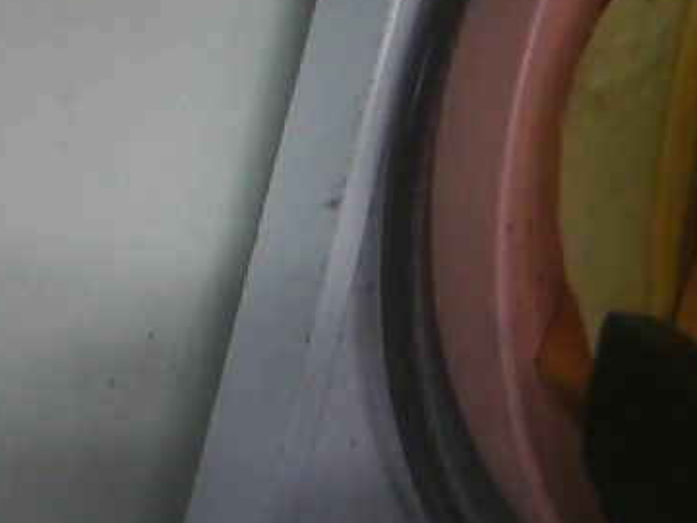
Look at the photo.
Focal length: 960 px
Sweeping sideways from the photo's centre, which direction gets you to the edge without ever passing the round pink plate at (484, 192), right or left? Answer: left
If the sandwich at (682, 152) were pushed sideways toward the image's middle, would it go right or left? Answer: left
